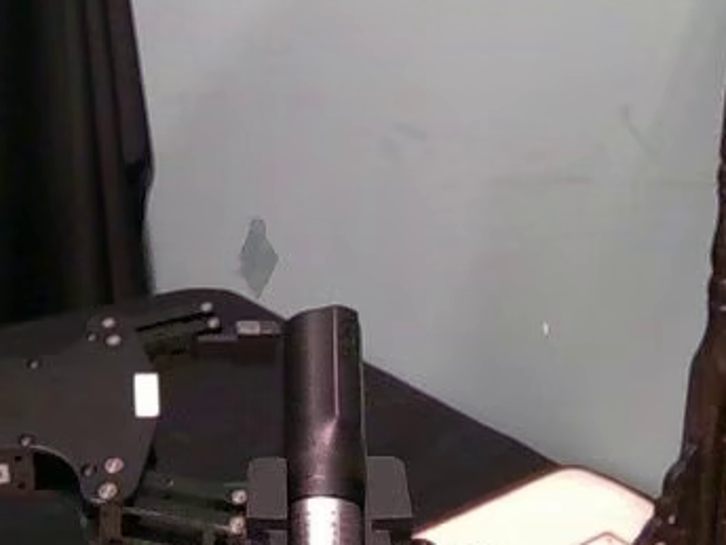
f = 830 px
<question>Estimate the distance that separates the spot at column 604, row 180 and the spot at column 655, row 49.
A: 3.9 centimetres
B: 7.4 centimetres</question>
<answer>B: 7.4 centimetres</answer>
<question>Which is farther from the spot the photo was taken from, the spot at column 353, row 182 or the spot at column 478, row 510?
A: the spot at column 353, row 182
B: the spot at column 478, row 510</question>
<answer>A: the spot at column 353, row 182</answer>
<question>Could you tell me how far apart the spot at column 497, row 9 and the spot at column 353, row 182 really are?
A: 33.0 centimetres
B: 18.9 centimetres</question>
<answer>B: 18.9 centimetres</answer>
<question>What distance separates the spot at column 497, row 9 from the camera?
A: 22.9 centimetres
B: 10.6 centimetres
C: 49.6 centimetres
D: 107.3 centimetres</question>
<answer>C: 49.6 centimetres</answer>
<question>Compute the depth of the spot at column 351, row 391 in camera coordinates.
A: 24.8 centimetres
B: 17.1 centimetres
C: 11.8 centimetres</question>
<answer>B: 17.1 centimetres</answer>
